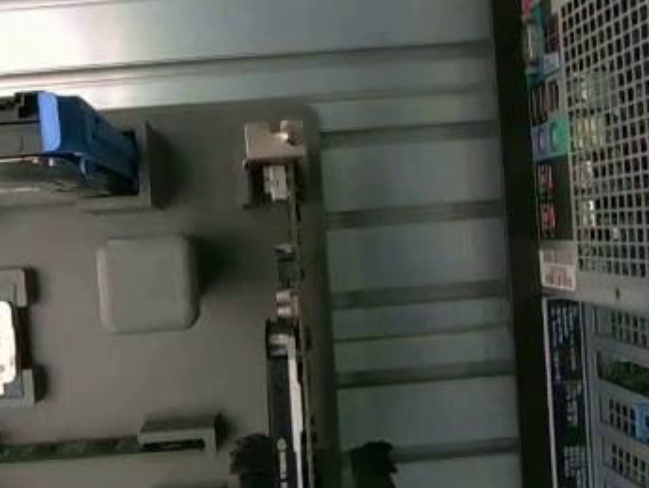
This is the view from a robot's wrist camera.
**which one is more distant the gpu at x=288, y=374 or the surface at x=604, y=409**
surface at x=604, y=409

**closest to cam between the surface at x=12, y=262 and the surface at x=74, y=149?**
surface at x=74, y=149

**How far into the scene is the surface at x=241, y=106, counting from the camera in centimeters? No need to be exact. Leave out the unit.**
36

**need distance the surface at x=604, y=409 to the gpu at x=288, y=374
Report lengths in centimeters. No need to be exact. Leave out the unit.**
16

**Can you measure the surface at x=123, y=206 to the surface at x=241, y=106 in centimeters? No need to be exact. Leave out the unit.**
8

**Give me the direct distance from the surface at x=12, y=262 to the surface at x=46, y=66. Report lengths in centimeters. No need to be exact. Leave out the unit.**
10

